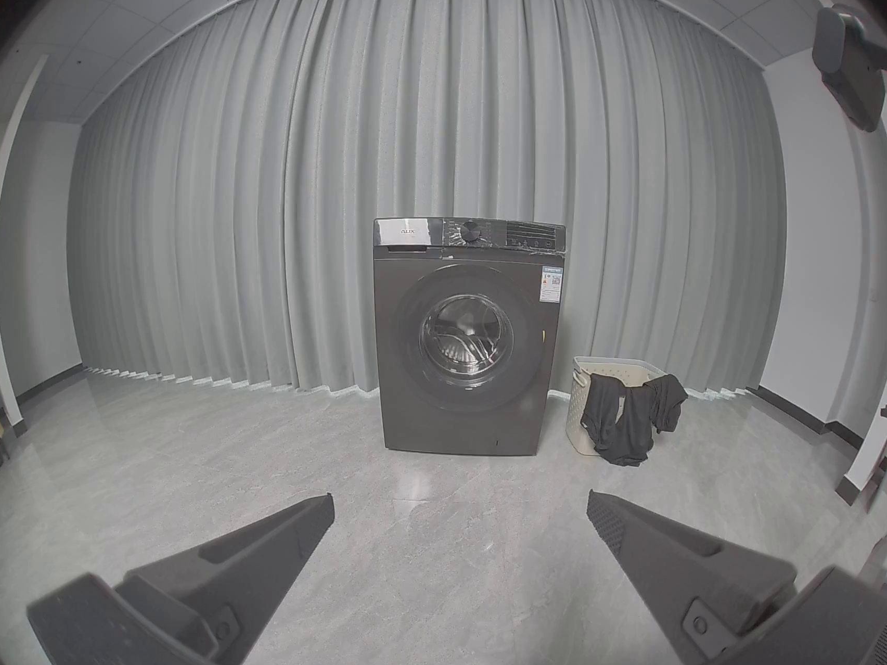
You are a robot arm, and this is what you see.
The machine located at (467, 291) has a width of 58 cm.
